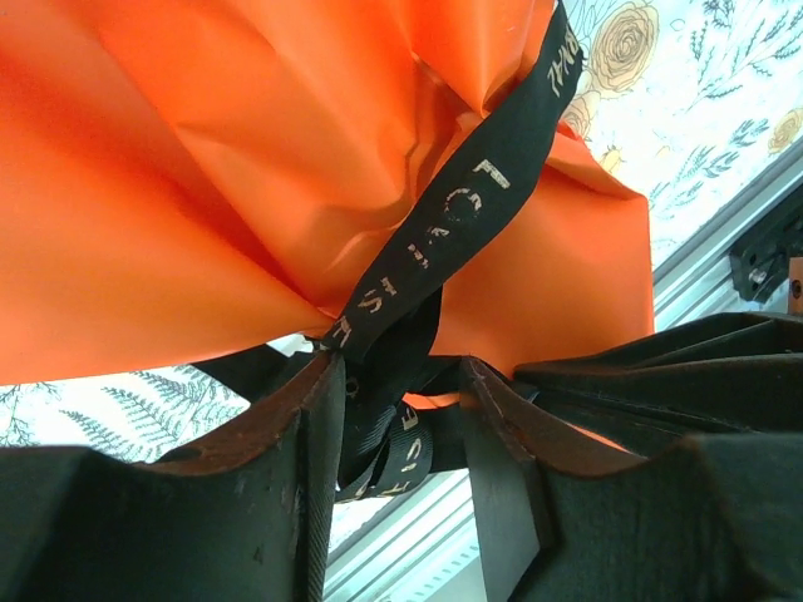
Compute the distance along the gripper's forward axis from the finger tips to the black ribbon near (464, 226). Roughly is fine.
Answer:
Still 2cm.
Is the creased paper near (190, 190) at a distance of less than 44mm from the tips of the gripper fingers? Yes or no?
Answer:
no
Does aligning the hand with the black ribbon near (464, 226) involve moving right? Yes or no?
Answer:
yes
